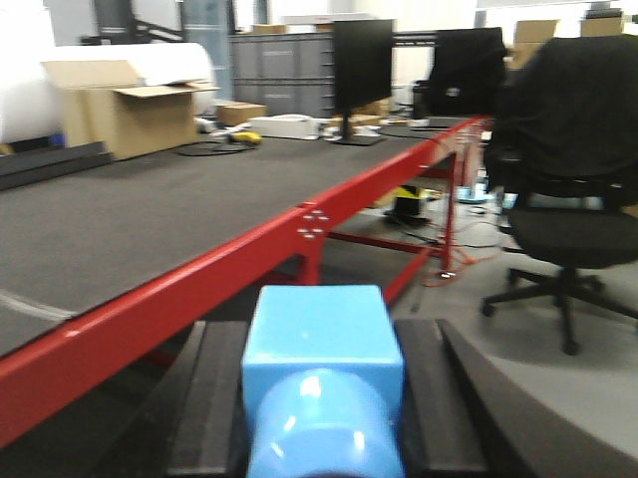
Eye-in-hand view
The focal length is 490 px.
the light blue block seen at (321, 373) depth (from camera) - 0.090 m
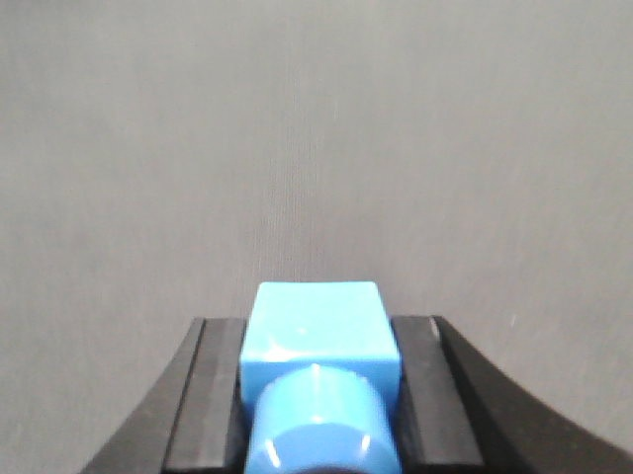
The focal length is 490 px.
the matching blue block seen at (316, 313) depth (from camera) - 0.108 m
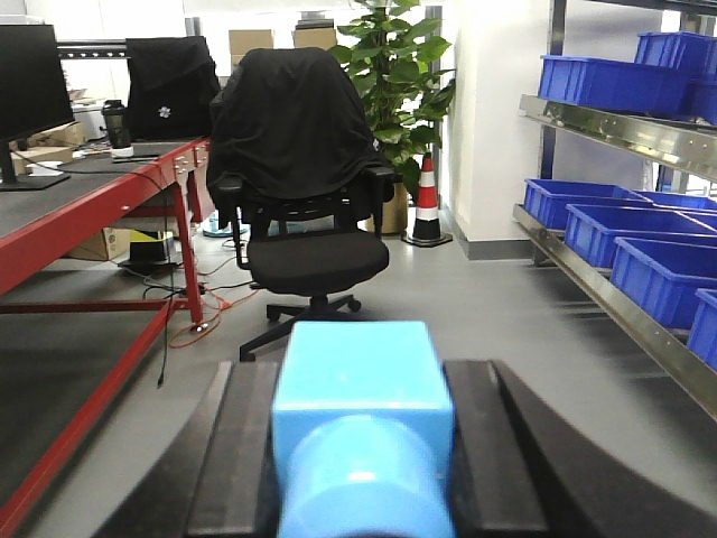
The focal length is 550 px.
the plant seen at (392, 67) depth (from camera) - 2.894 m
